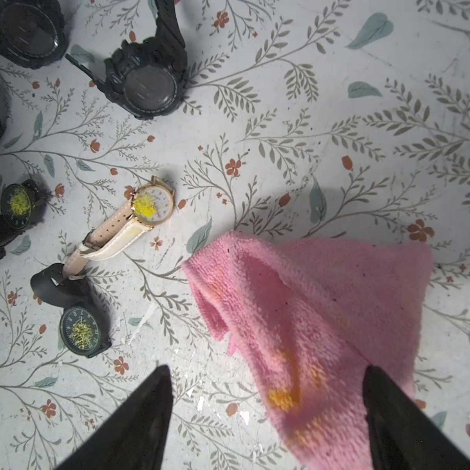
<question>Suppose a hand presses on the camera-view right side of the dark watch near (x=143, y=84) and shoves it sideways; will the dark watch near (x=143, y=84) go toward the gripper or away from the gripper?</question>
<answer>away from the gripper</answer>
<question>A puck slides from the cream watch near (x=148, y=209) horizontally toward the left border of the image. Will it go over the image's central vertical line?</question>
<answer>no</answer>
